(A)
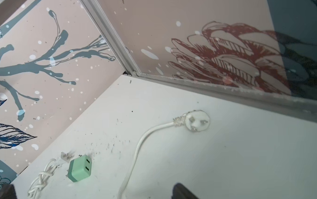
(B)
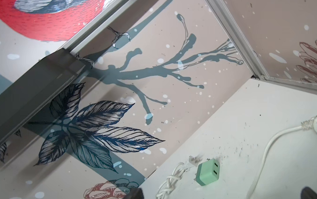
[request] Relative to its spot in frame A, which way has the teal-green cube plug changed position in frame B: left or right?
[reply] right
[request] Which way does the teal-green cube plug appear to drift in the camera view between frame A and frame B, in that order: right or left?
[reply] right
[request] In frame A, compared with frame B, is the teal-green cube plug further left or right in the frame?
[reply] left
